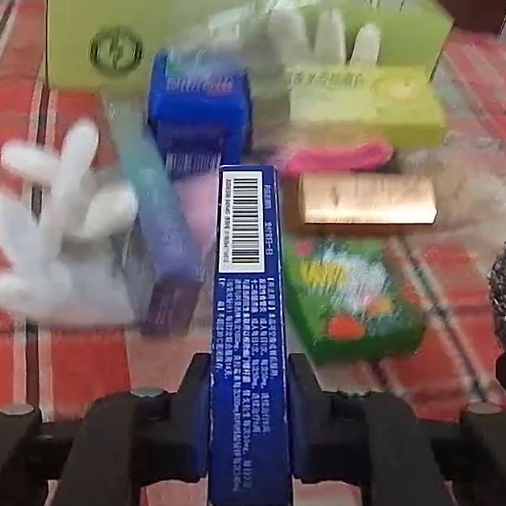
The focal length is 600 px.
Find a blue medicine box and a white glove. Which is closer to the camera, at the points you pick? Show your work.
Blue medicine box: pixel (248, 289), depth ≈ 14.3 cm
White glove: pixel (51, 232), depth ≈ 24.6 cm
Depths: 14.3 < 24.6
Answer: blue medicine box
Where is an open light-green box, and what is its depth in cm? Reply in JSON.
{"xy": [83, 10], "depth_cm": 34.4}
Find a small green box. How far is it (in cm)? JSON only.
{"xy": [353, 301], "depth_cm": 26.8}
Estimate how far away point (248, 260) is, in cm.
14.9
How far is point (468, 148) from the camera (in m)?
0.44
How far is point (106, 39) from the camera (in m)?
0.36
